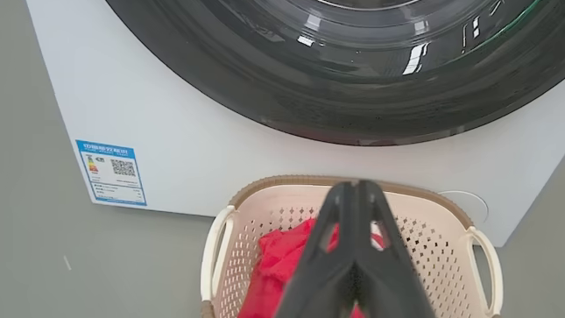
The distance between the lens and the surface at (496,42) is 38.5 cm.
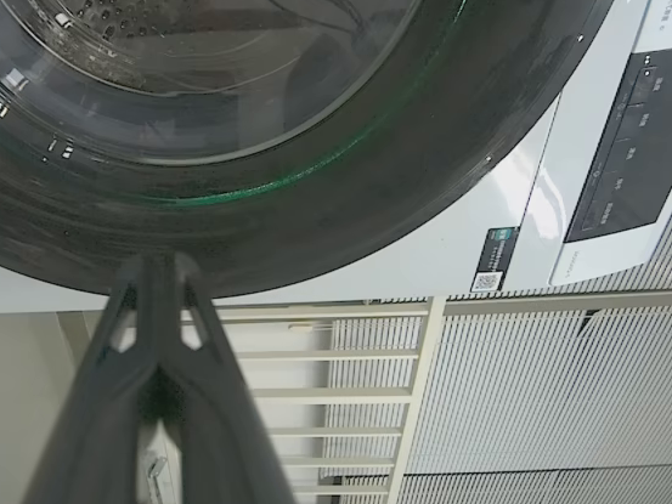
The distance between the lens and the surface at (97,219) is 39.9 cm.
